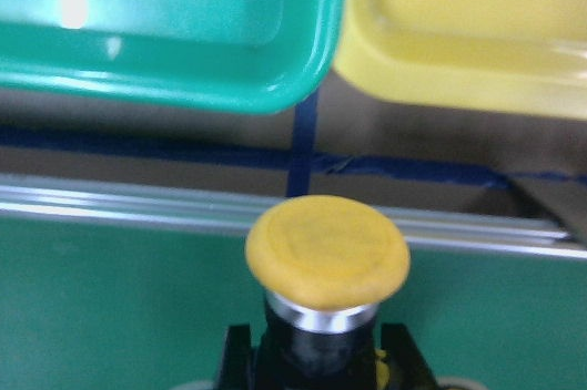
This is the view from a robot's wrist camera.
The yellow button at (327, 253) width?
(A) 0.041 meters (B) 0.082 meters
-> (A) 0.041 meters
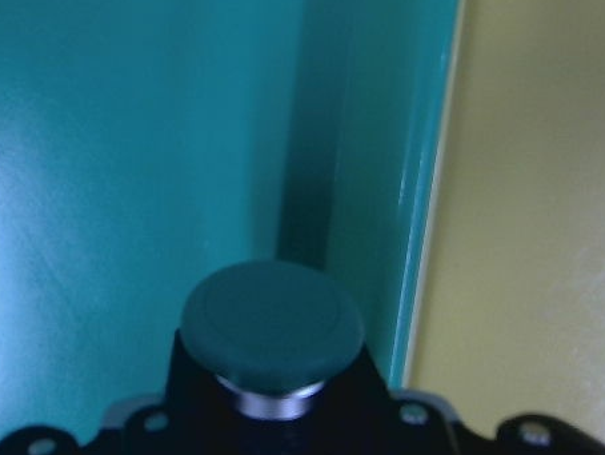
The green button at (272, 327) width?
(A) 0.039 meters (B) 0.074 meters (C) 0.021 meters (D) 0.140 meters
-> (A) 0.039 meters
